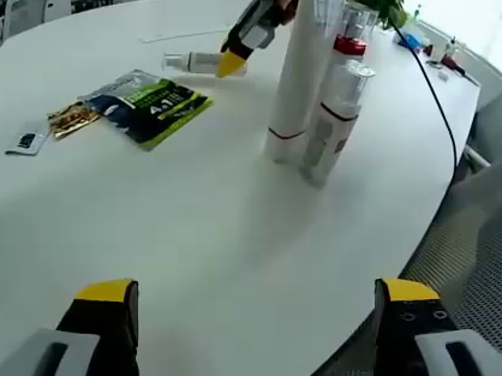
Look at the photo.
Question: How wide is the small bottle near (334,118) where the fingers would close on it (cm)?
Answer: roughly 3.5 cm

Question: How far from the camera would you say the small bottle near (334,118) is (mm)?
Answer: The depth is 196 mm.

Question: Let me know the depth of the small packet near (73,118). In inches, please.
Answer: That's 10.2 in.

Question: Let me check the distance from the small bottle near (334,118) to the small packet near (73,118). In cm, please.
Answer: ~30.5 cm

